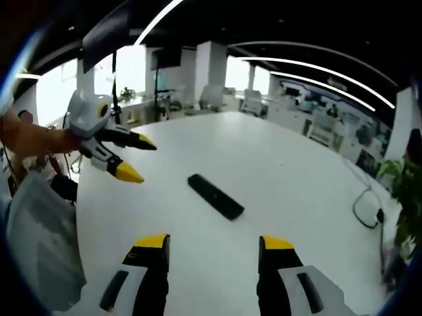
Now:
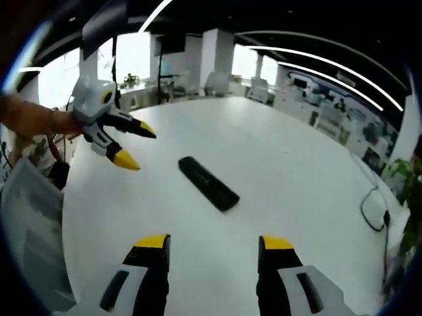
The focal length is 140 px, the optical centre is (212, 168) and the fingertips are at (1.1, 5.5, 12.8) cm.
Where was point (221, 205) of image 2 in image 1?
[229, 216]
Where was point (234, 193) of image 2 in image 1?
[239, 204]
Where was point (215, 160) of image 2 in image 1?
[219, 176]
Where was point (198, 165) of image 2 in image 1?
[205, 181]
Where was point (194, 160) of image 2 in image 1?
[201, 177]
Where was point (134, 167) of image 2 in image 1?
[137, 179]
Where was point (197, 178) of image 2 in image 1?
[206, 193]
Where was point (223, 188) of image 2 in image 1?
[229, 201]
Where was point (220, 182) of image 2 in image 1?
[226, 196]
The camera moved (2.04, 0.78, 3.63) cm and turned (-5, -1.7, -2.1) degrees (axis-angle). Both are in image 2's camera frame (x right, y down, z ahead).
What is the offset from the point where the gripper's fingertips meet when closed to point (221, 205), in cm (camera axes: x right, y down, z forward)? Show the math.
Match in image 1: (229, 216)
Lens distortion: small
With the camera's turn undone = (229, 216) rotated by (5, 1.7, 2.1) degrees = (231, 204)
Shift in x = 231 - 221 = 10 px
Pixels from centre = 231 - 212 = 19 px
Depth = (focal length * move right - pixels from centre * move ahead) / shift = (140 * 2.04 - 19 * 3.63) / 10 = (285.6 - 68.97) / 10 = 216.63 / 10 = 21.7 cm
Right of the camera ~ 1.5 cm
Down from the camera ~ 6.0 cm
From the fingertips = (right, down, depth) - fingertips = (1.5, 6.0, 21.7) - (1.1, 5.5, 12.8) = (0.4, 0.5, 8.9) cm
Between the fingers? no
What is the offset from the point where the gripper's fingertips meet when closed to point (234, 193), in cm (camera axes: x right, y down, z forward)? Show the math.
Match in image 1: (239, 204)
Lens distortion: small
With the camera's turn undone = (239, 204) rotated by (5, 1.7, 2.1) degrees = (242, 192)
Shift in x = 242 - 234 = 8 px, too small to triangulate
Depth by eye ~ 23.2 cm
Right of the camera = (x - centre x) * depth / focal length = (234 - 212) * 23.2 / 140 = 3.6 cm
Down from the camera = (y - centre y) * depth / focal length = (193 - 168) * 23.2 / 140 = 4.1 cm
From the fingertips = (right, down, depth) - fingertips = (3.6, 4.1, 23.2) - (1.1, 5.5, 12.8) = (2.5, -1.4, 10.4) cm
Between the fingers? no
